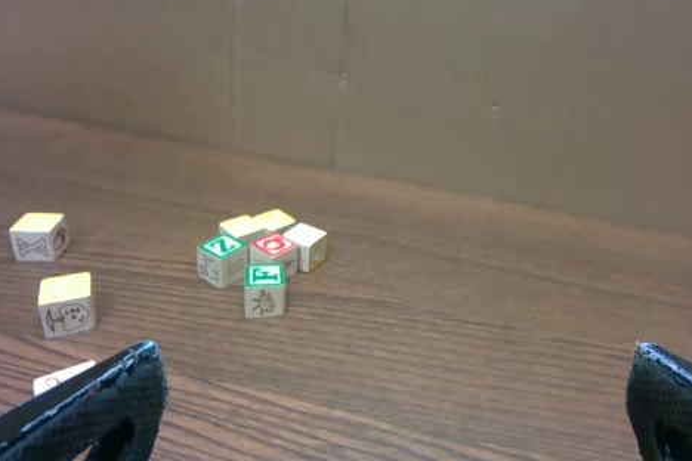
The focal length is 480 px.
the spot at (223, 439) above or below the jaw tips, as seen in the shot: Below.
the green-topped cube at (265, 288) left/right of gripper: Left.
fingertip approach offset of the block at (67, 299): 8 inches.
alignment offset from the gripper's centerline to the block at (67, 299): 9 inches to the left, then 5 inches down.
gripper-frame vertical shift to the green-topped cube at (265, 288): 6 inches down.
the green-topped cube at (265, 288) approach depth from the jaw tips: 9 inches.
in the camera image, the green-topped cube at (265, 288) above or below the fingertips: Above.
